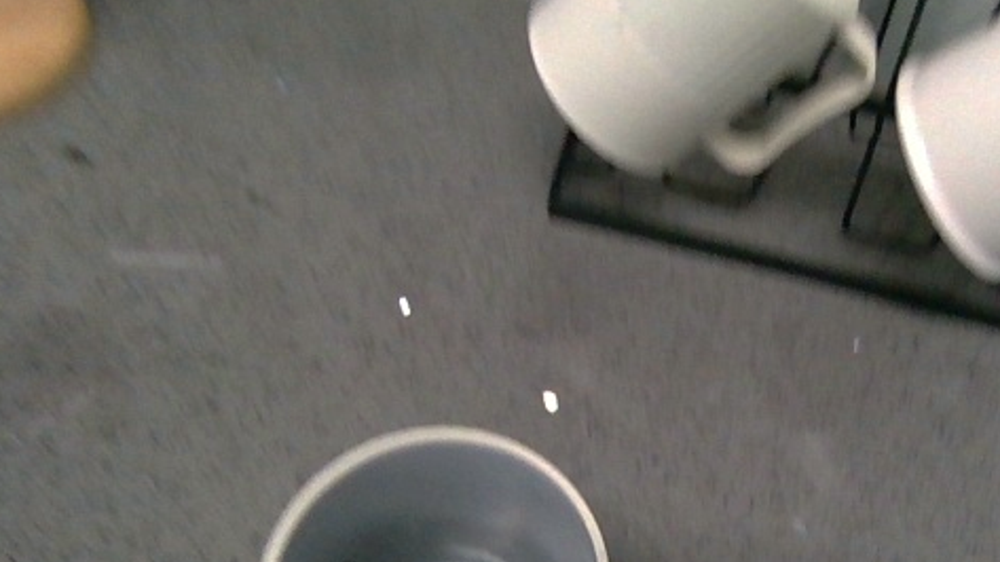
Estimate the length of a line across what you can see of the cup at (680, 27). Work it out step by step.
Actual size ≈ 12.5 cm
Edge pixels: (529, 27), (869, 27)
Size in pixels = 869 − 529 = 340 px
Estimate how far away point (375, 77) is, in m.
0.417
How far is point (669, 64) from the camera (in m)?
0.287
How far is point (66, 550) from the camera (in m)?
0.276
